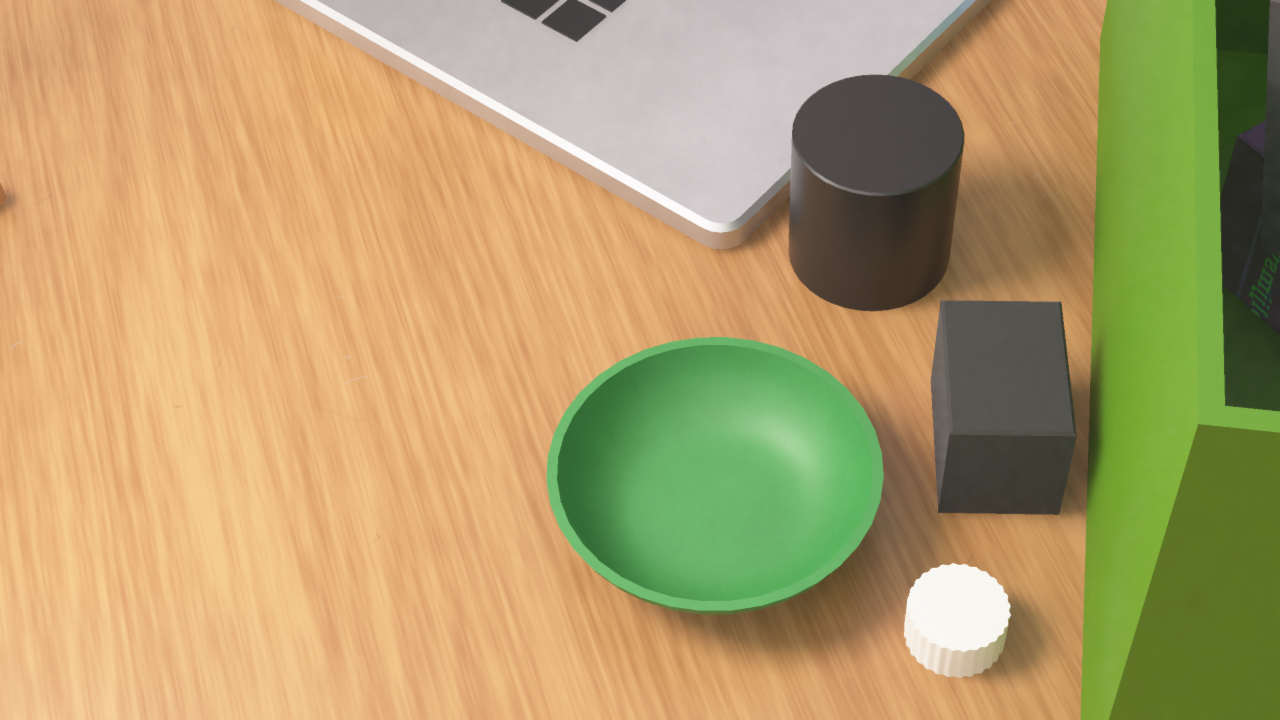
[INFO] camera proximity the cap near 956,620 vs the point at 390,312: The cap near 956,620.
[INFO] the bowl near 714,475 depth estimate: 58 cm.
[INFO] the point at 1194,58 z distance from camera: 44 cm.
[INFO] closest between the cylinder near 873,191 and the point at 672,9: The cylinder near 873,191.
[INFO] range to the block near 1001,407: 54 cm.
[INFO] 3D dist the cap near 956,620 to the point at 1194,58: 17 cm.
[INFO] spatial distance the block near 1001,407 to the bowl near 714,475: 9 cm.
